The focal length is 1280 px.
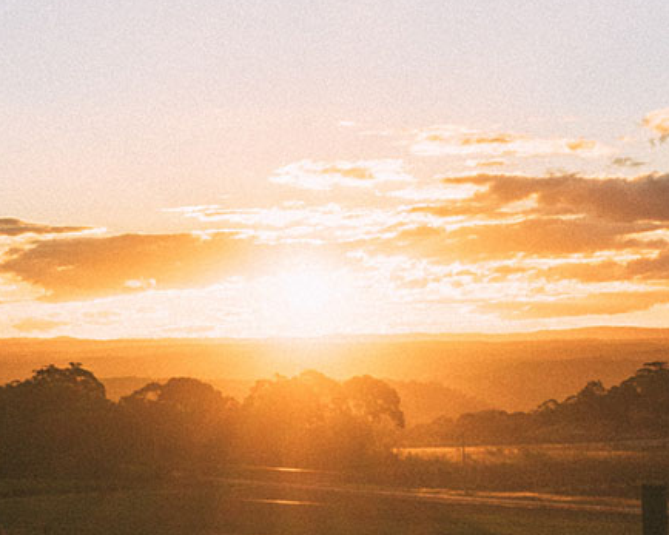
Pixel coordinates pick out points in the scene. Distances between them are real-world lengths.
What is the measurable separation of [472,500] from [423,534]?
748 inches

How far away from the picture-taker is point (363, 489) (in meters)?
79.6

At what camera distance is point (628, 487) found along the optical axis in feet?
249

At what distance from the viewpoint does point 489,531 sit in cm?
5453

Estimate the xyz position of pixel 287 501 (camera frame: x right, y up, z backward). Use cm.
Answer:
(-264, -1296, -7103)

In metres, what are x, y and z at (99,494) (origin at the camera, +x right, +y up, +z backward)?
(-13.18, -12.71, -71.23)

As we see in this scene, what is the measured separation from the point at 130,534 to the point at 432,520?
1486 centimetres

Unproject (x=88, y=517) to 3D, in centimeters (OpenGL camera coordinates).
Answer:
(-1156, -1175, -5975)

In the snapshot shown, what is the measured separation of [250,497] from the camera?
73.8 m

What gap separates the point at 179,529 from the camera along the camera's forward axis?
57.5 meters

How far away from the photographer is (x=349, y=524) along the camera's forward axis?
195 ft

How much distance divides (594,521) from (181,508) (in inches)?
835

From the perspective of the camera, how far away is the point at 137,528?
185 feet

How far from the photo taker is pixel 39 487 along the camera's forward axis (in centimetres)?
7514

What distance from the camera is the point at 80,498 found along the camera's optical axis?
68.2 m

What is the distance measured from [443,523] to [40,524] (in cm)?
1802
